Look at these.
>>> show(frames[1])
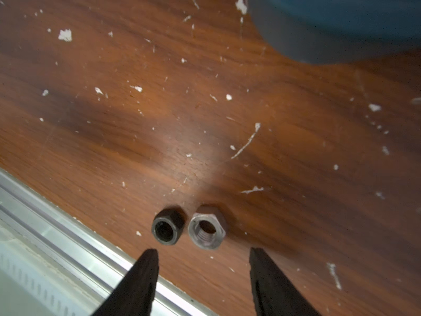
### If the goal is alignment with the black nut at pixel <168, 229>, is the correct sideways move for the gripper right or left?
left

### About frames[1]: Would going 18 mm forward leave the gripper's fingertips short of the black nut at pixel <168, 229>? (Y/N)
Y

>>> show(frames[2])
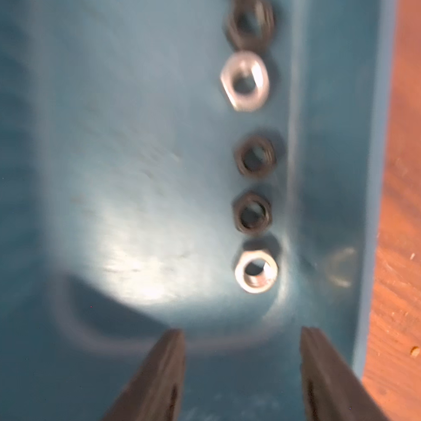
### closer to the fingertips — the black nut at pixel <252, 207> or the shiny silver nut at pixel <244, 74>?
black nut

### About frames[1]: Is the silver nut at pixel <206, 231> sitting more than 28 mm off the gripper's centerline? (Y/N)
N

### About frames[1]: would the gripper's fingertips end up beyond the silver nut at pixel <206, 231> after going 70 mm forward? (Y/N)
Y

